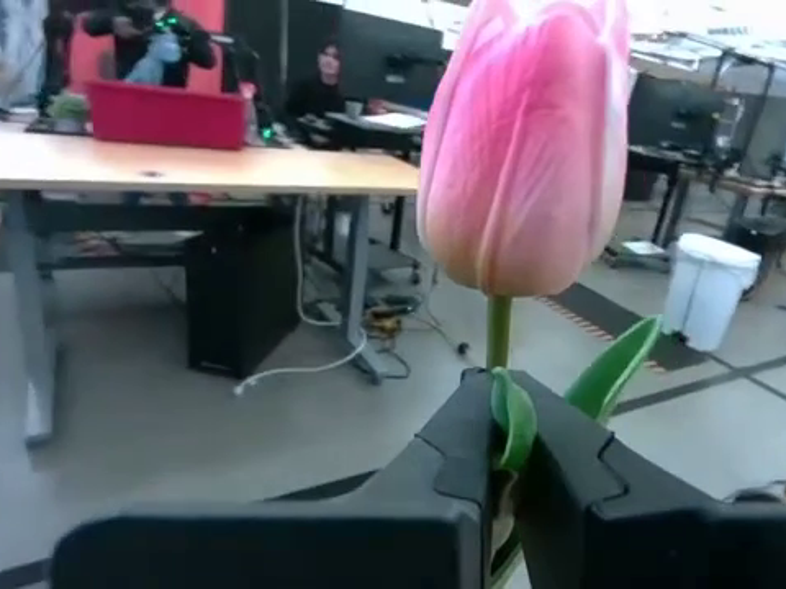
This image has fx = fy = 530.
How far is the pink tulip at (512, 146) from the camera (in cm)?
9.2
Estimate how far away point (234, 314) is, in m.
2.067
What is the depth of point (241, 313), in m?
2.060
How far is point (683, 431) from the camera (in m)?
2.321
